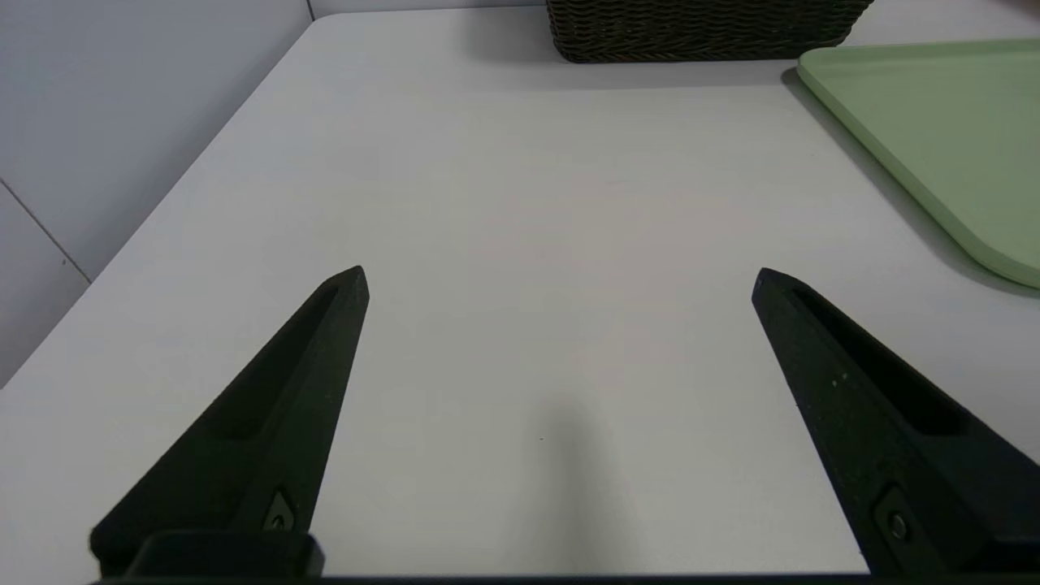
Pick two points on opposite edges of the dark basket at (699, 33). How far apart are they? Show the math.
True span ≈ 23.6 cm
Edges: (551, 32), (850, 32)
Span in the image = 850 - 551 = 299 px
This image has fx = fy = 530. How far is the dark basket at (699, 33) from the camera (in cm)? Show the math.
Depth = focal length × true span / span in the image = 530 × 23.6 / 299 = 41.8 cm
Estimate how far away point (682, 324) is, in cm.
23.0
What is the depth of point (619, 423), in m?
0.197
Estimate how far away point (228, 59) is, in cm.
41.6
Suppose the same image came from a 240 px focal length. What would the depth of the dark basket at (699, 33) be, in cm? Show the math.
Depth = focal length × true span / span in the image = 240 × 23.6 / 299 = 18.9 cm
